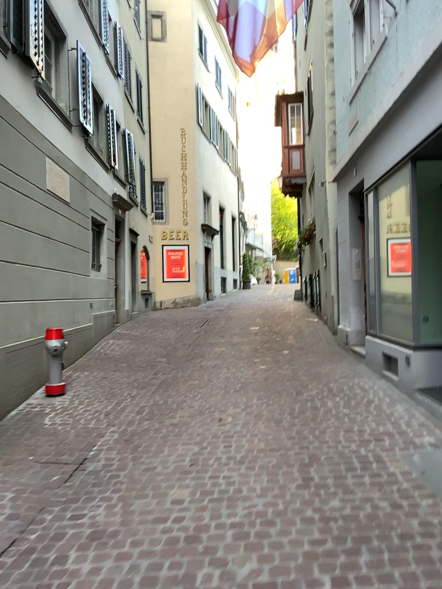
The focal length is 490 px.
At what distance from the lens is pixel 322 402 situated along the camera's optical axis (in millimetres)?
4688

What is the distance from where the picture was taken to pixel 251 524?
260 centimetres

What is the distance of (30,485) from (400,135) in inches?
177

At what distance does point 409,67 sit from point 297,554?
12.6 feet

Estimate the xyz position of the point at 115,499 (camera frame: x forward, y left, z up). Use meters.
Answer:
(3.03, 0.65, -1.32)

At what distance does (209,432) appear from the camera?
4086 millimetres

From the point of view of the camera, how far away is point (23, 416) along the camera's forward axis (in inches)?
186

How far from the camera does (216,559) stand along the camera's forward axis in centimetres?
232

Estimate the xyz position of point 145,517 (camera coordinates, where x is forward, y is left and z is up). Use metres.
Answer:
(2.78, 0.43, -1.31)

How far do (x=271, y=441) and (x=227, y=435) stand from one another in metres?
0.41

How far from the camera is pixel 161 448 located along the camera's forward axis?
3803 mm

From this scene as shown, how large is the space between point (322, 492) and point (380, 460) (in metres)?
0.63

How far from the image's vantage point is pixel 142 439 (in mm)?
4031

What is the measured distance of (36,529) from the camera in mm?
2773

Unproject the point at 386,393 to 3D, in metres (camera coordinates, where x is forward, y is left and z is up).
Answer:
(4.93, -1.69, -1.07)

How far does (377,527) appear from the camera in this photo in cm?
246
